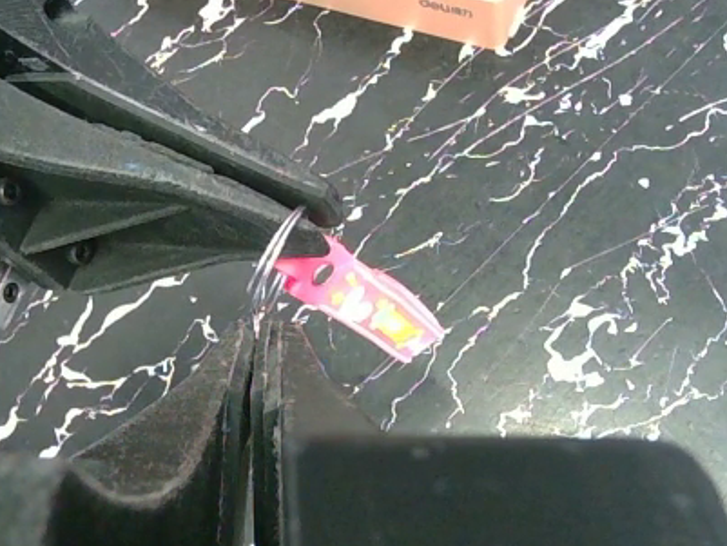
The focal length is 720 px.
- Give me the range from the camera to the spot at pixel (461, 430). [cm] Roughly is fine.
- 34 cm
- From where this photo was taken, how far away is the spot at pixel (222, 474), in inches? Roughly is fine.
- 4 in
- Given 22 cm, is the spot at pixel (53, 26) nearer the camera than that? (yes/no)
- yes
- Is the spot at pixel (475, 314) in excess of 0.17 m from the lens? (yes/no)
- yes
